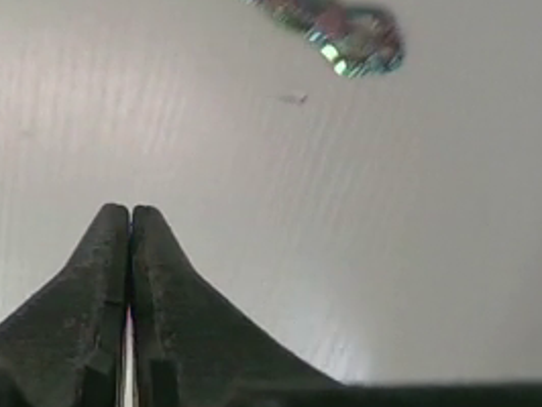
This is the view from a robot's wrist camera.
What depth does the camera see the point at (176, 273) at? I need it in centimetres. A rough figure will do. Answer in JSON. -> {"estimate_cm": 11}
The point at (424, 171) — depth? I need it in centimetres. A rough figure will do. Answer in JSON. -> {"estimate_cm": 27}
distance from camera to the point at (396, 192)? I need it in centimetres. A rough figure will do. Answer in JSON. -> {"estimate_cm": 27}
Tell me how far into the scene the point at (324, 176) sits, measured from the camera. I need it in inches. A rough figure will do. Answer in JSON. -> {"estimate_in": 10}
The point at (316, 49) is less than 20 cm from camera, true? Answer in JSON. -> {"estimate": false}
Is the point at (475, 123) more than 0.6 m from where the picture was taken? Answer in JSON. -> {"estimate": false}
